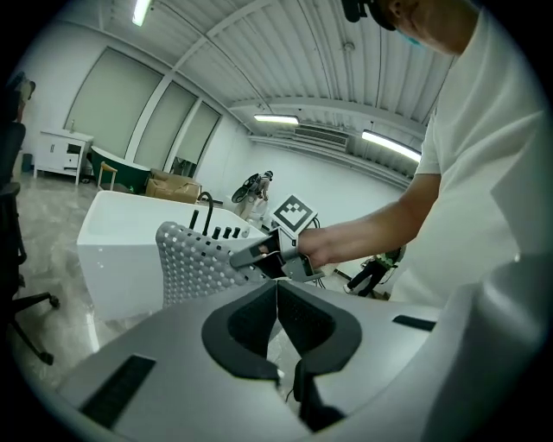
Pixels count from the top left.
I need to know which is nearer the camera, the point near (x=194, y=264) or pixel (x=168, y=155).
point near (x=194, y=264)
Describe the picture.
A fisheye view shows a gripper's black jaws in front of a white tub-like basin, with a person in a white shirt reaching in from the right in a large room.
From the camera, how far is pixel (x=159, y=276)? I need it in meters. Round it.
0.6
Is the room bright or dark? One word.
Bright
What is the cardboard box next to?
The cardboard box is next to the white tub-like basin, just behind it.
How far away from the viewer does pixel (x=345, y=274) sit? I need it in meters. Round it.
2.7
